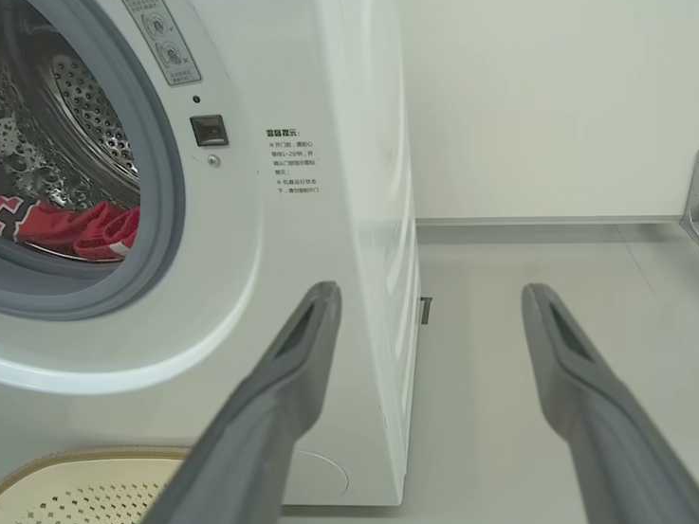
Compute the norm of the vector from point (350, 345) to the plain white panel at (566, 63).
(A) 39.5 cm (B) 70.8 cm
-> B
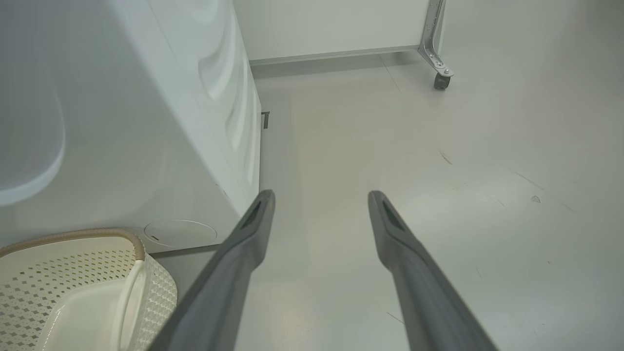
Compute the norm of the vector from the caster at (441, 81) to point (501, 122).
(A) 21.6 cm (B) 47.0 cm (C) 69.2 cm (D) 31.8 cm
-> A
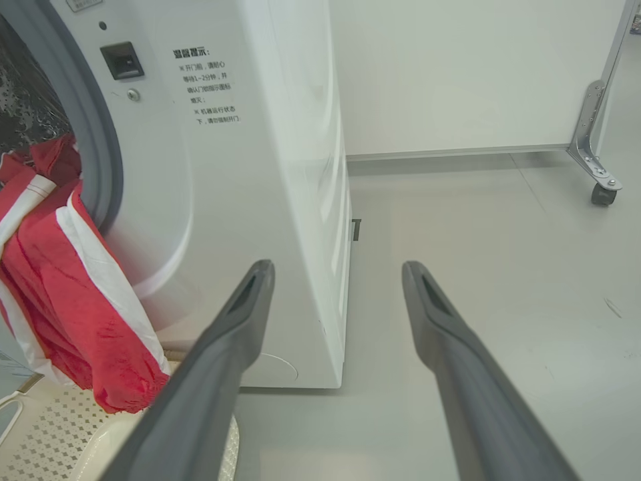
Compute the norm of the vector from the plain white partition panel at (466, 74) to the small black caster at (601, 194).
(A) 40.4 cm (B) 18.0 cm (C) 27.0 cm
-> A
